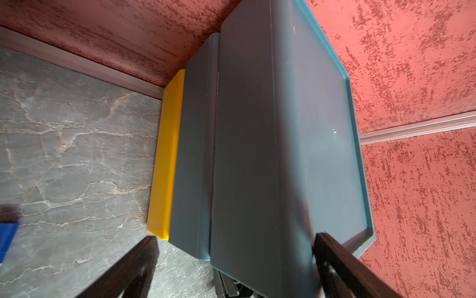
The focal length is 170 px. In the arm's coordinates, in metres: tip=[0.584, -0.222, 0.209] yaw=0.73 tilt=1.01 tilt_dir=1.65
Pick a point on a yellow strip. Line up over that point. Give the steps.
Yellow strip: pixel (167, 141)
Where the gripper would land: (138, 217)
Offset right in the picture ≈ 0.007 m
Offset up in the picture ≈ 0.090 m
Picture right, in the arm's axes = (cos(yaw), sin(yaw)) = (cos(0.73), sin(0.73)) = (0.745, 0.667)
Picture up, in the arm's axes = (-sin(yaw), cos(yaw)) = (-0.667, 0.745)
Move = offset right × picture right + offset up × picture up = 0.007 × (0.745, 0.667) + 0.090 × (-0.667, 0.745) = (-0.055, 0.072) m
New position = tip + move = (0.584, -0.222) + (-0.055, 0.072) = (0.529, -0.150) m
Length of the move = √((-0.055)² + 0.072²) = 0.091 m
Lined up already (within 0.02 m)? 0.091 ≥ 0.02, so no
